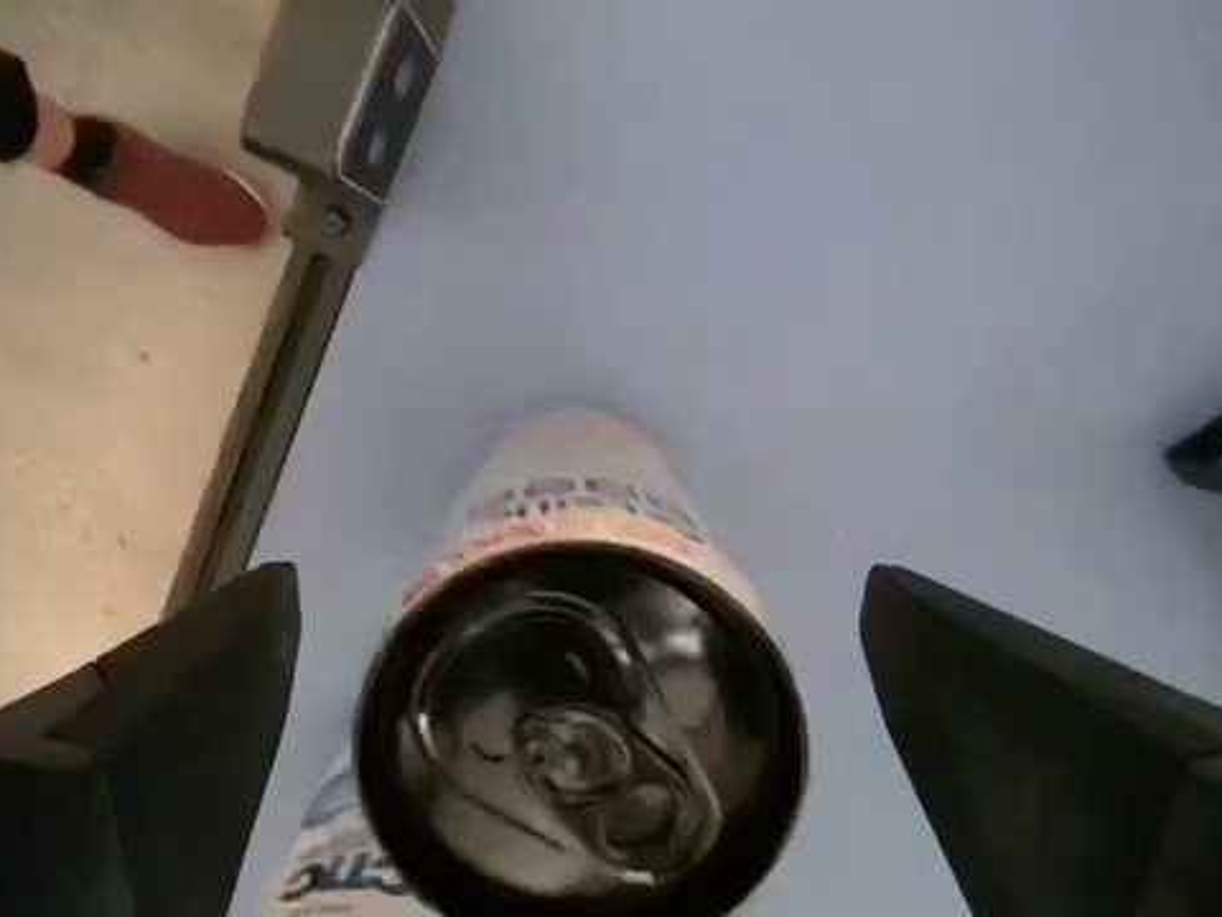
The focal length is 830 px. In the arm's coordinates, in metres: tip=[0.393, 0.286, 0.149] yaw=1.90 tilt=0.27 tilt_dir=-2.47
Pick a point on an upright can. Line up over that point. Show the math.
Upright can: at (576, 709)
Where the gripper would land: (596, 605)
Gap right in the image ~ -0.002 m
Gap up in the image ~ -0.010 m
Image right, in the arm's axes = (cos(yaw), sin(yaw)) = (cos(1.90), sin(1.90)) = (-0.323, 0.946)
Image up, in the arm's axes = (-sin(yaw), cos(yaw)) = (-0.946, -0.323)
Move = gap right * image right + gap up * image up = -0.002 * (-0.323, 0.946) + (-0.010) * (-0.946, -0.323) = (0.010, 0.001) m
Goal = tip + move = (0.393, 0.286) + (0.010, 0.001) = (0.403, 0.287) m
Distance to move = sqrt(0.010**2 + 0.001**2) = 0.010 m
Already lined up (within 0.02 m)? 0.010 < 0.02, so yes
